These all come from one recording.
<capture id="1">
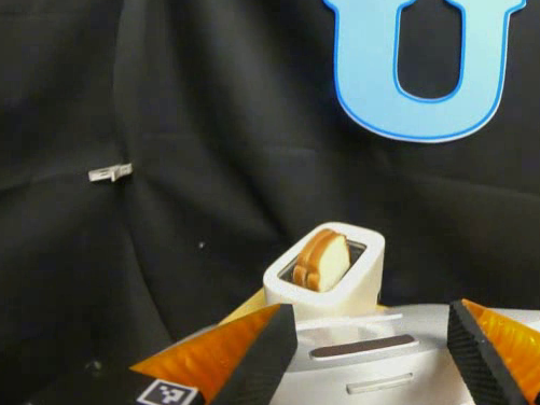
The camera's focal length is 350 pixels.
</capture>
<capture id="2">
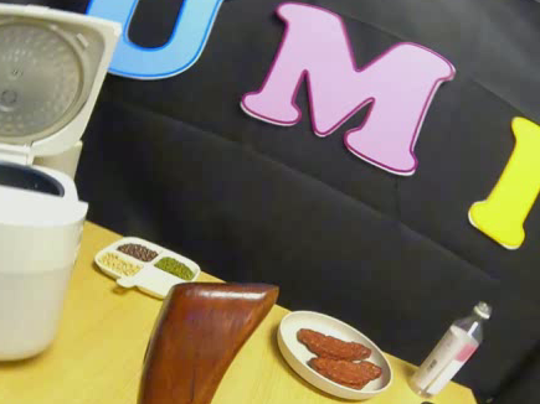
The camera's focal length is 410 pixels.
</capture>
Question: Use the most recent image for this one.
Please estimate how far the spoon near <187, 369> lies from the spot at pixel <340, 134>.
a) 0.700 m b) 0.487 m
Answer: a

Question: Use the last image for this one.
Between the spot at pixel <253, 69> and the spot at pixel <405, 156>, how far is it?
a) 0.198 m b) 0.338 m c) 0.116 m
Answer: b

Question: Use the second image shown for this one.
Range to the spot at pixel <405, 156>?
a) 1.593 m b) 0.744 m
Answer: b

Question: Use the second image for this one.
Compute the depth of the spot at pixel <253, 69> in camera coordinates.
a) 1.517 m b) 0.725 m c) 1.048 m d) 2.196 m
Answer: b

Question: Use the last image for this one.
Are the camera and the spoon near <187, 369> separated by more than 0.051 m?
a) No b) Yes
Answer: b

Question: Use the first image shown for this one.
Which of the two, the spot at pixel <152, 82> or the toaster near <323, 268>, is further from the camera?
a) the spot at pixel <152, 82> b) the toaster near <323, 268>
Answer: a

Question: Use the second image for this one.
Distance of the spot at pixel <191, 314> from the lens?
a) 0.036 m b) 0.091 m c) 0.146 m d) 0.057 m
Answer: b

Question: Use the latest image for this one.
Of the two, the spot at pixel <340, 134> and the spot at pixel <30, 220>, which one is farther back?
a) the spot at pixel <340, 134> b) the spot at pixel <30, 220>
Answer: a

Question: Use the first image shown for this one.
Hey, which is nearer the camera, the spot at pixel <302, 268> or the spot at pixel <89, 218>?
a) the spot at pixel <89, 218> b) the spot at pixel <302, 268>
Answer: b

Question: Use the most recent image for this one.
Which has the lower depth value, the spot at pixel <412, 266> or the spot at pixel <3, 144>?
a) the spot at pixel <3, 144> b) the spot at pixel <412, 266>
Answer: a

